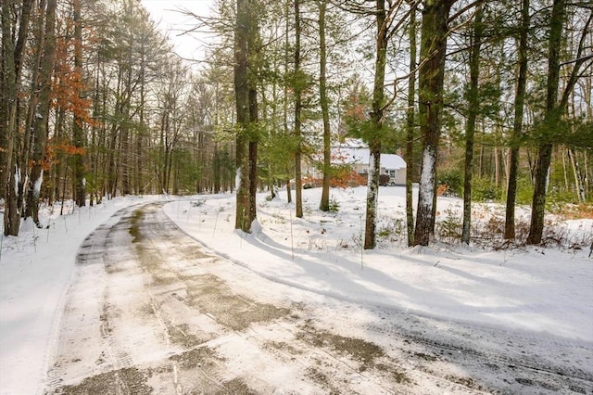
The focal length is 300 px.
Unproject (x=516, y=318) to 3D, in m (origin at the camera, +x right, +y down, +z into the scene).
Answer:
(2.48, 1.36, 3.35)

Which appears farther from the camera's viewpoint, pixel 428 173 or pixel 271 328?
pixel 428 173

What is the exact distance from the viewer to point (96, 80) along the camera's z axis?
63.4 feet

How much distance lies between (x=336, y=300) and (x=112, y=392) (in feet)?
8.71

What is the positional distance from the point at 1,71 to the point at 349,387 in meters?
11.5

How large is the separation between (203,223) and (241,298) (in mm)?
7994

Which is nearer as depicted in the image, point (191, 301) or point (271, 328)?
point (271, 328)

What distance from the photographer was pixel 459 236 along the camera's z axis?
323 inches

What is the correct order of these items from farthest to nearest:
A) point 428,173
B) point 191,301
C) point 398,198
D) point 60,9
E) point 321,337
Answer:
point 398,198 → point 60,9 → point 428,173 → point 191,301 → point 321,337

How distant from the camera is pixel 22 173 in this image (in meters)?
8.93

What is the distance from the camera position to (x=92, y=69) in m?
19.5

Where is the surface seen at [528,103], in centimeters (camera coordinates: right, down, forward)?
(518, -210, 663)

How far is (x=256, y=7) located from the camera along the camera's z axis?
7.98m

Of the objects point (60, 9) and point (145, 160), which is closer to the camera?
point (60, 9)

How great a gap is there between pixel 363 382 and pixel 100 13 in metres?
15.4

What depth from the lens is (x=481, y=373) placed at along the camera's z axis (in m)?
2.46

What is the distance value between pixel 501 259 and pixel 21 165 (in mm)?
12499

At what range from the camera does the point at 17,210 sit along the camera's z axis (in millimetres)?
8539

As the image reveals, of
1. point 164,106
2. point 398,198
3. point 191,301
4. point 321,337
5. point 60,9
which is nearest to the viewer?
point 321,337

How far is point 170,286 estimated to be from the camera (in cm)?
465

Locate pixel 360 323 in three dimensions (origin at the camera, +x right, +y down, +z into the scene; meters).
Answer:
(0.73, 1.43, 3.39)

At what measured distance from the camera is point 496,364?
2580mm

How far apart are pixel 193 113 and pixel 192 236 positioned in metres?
24.4
